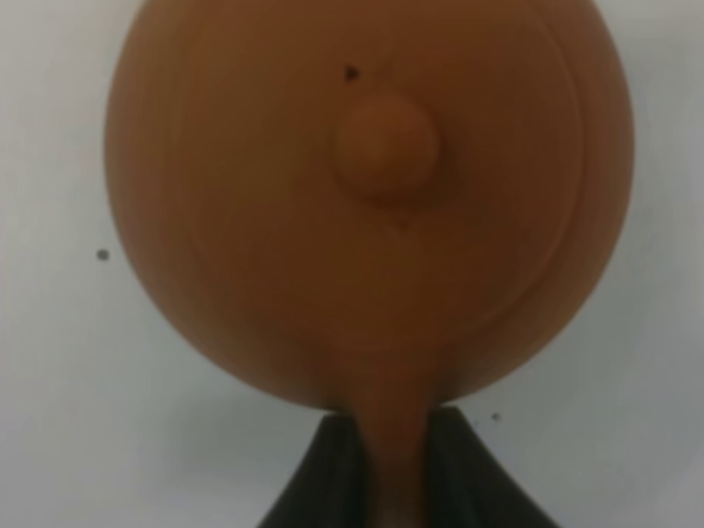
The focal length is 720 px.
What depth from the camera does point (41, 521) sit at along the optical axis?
18.7 cm

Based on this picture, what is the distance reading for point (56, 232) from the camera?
175 mm

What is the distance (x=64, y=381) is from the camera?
18.1 centimetres

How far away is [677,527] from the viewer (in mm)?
202

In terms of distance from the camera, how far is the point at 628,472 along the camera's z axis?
19.7 cm

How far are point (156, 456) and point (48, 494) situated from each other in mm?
29

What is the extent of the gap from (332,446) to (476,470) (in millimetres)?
20

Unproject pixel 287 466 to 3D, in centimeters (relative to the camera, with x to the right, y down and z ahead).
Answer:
(-1.7, 5.2, 18.8)

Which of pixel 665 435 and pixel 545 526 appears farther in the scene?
pixel 665 435

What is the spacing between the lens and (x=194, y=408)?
18.3 cm

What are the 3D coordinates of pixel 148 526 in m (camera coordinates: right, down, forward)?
(-0.053, 0.068, 0.190)

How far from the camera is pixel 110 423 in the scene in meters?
0.184

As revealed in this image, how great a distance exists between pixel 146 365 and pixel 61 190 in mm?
47

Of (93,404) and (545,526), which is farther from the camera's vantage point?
(93,404)

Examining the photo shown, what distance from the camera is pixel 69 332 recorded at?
7.03 inches

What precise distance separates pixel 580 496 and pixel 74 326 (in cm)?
13.9

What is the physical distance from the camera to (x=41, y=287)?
17.6 cm

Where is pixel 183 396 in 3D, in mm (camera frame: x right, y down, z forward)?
(-42, 33, 183)

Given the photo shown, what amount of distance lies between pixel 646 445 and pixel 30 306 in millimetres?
163
